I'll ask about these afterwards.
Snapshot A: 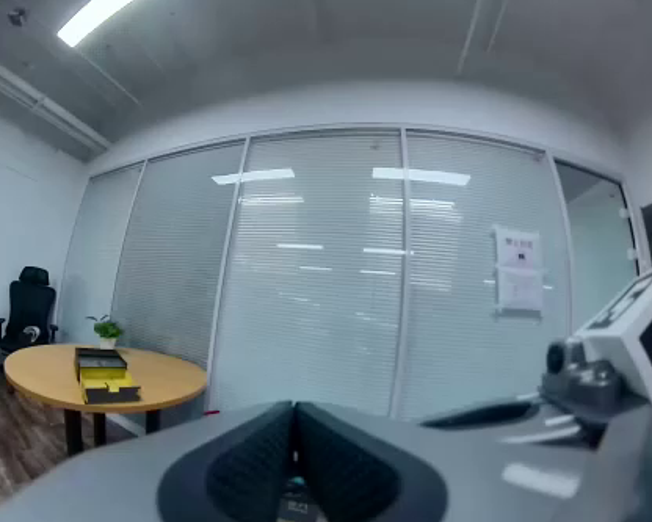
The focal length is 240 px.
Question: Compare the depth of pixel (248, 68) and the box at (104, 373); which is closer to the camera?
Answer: Closer: the box at (104, 373)

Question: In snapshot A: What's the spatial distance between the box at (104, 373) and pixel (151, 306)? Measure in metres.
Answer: My estimate is 0.90 m.

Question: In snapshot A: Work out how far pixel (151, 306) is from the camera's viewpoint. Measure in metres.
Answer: About 1.41 m.

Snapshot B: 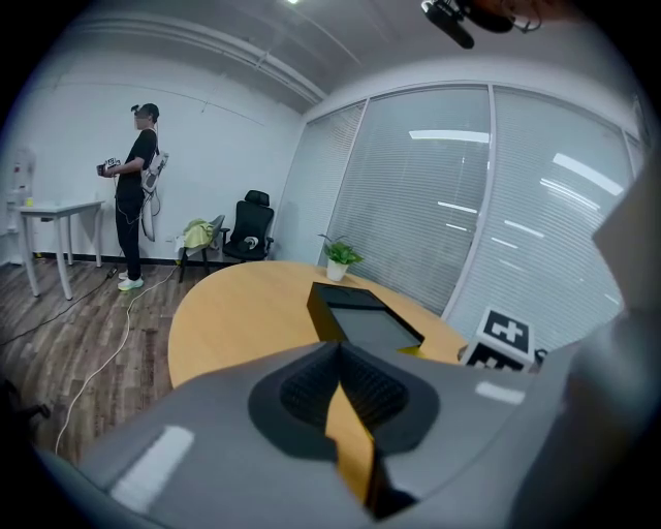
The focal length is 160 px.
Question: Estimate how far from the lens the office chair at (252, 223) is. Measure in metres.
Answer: 1.90 m or so.

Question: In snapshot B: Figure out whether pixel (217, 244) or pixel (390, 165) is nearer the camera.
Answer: That would be pixel (390, 165).

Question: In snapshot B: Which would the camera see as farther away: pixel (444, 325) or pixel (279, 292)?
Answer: Farther: pixel (444, 325)

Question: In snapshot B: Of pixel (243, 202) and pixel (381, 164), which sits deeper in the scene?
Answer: My answer is pixel (243, 202).

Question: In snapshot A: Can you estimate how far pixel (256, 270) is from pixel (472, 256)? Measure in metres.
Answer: It comes to 1.26 m.

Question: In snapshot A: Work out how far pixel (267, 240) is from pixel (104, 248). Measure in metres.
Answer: It comes to 1.65 m.

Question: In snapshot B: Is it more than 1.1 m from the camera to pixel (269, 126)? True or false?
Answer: True.

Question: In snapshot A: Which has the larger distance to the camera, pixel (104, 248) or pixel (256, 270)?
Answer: Pixel (104, 248) is the farther one.

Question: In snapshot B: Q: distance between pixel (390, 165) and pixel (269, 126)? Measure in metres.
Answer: About 1.87 m.

